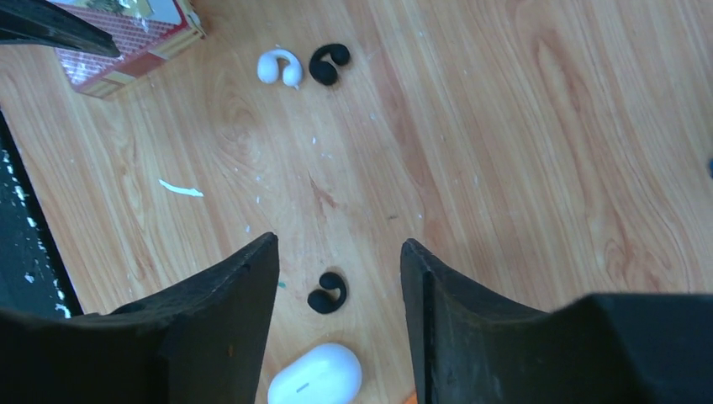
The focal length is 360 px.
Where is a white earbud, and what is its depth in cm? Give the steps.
Position in the image: (268, 67)
Endpoints: (258, 63), (302, 70)
Size in the image = sqrt((302 - 258)^2 + (70 - 63)^2) = 45 px
True size ≈ 2.7 cm
Distance from the camera = focal length * true size / size in the image = 360 * 2.7 / 45 = 21.6 cm
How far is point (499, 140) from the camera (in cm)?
21.7
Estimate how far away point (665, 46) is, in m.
0.201
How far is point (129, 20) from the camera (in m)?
0.220
